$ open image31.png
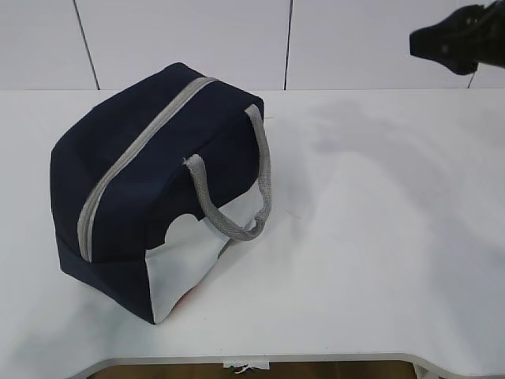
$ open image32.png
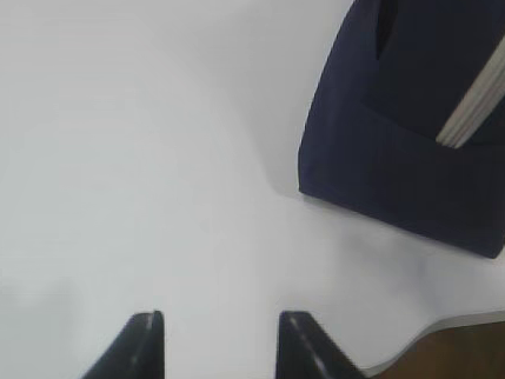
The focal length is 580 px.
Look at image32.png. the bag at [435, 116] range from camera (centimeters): 30.4
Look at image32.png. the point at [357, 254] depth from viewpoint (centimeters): 38.3
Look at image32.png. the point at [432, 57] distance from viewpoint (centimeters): 28.7
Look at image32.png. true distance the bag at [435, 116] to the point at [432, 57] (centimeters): 3.2
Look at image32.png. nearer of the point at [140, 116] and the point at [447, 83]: point at [447, 83]
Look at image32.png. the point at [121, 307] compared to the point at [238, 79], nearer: point at [121, 307]
